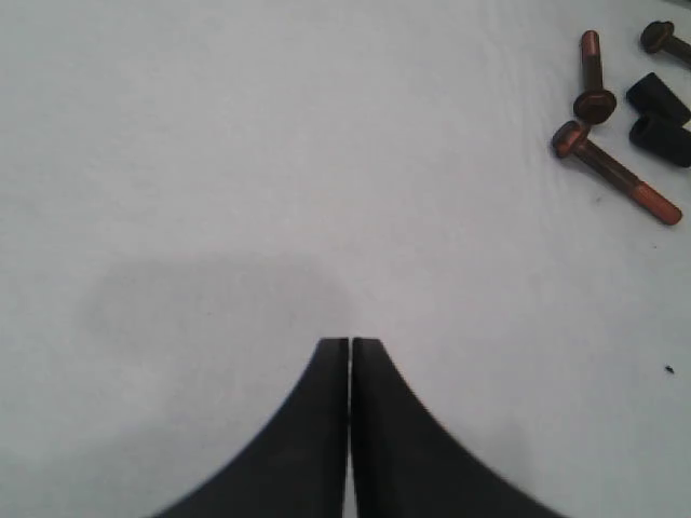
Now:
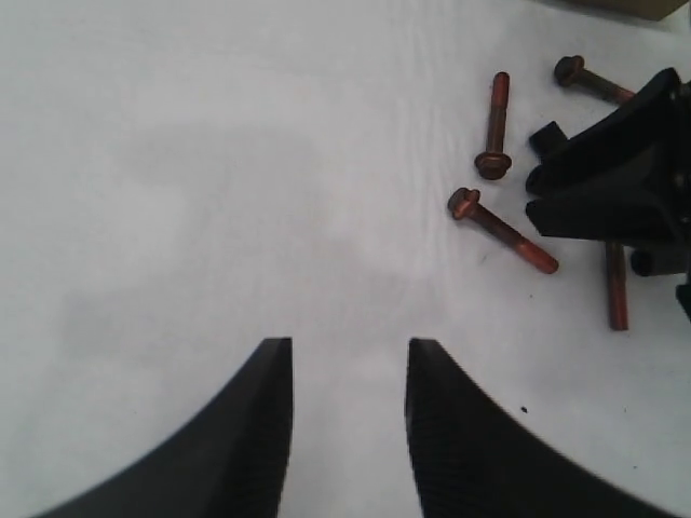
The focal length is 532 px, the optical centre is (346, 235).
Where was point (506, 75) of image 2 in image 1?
[596, 33]
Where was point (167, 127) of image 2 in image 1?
[259, 52]
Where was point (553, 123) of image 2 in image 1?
[652, 74]
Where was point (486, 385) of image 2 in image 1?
[622, 320]
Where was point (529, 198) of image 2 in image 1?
[634, 148]
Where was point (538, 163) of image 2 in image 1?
[639, 116]
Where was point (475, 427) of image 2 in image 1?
on the gripper
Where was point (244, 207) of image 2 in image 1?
[338, 125]
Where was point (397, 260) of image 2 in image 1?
[503, 190]
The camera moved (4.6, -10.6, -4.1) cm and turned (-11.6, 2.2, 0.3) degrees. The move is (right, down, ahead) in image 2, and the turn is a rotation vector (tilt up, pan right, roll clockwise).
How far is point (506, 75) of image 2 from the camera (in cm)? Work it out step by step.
In image 1: (596, 33)
Lens distortion: small
With the camera's turn undone = (596, 33) rotated by (11.6, -2.2, -0.3) degrees = (595, -99)
Parallax in y = -99 - 75 = -174 px
Pixels from centre = -99 - 235 = -334 px
Depth = (focal length * move down - pixels from centre * move ahead) / parallax = (532 * (-10.6) - (-334) * (-4.1)) / (-174) = (-5639.2 - 1369.4) / (-174) = -7008.6 / (-174) = 40.3 cm
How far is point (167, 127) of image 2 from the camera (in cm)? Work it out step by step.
In image 1: (259, 52)
Lens distortion: small
With the camera's turn undone = (259, 52) rotated by (11.6, -2.2, -0.3) degrees = (227, -81)
Parallax in y = -81 - 127 = -208 px
Pixels from centre = -81 - 235 = -316 px
Depth = (focal length * move down - pixels from centre * move ahead) / parallax = (532 * (-10.6) - (-316) * (-4.1)) / (-208) = (-5639.2 - 1295.6) / (-208) = -6934.8 / (-208) = 33.3 cm
